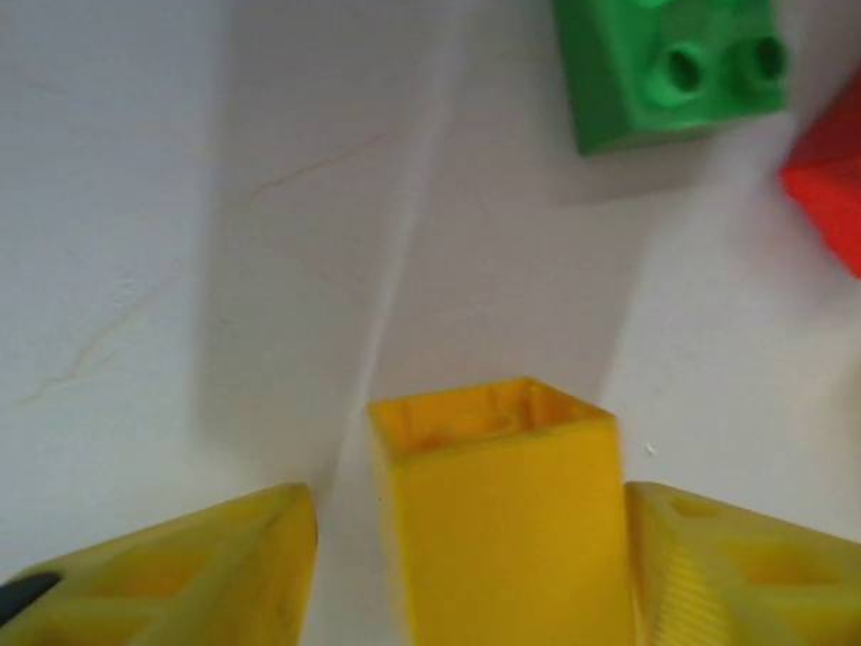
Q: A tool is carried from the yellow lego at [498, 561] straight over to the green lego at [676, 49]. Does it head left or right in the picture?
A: right
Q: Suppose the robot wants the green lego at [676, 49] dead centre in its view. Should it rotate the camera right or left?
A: right
